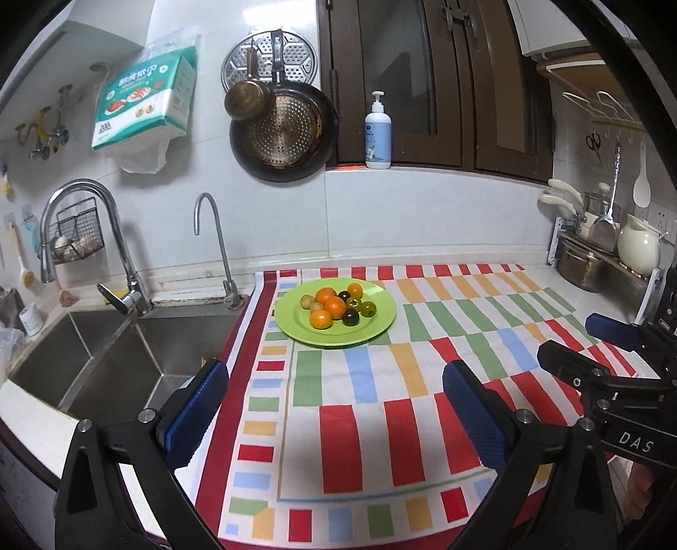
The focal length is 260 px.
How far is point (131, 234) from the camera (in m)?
0.533
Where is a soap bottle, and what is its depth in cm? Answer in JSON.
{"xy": [377, 123], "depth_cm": 47.6}
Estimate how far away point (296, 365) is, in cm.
36.3
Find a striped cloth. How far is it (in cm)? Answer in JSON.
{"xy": [349, 447], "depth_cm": 24.4}
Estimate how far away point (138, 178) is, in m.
0.468
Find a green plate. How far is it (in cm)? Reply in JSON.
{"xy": [292, 321], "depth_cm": 44.0}
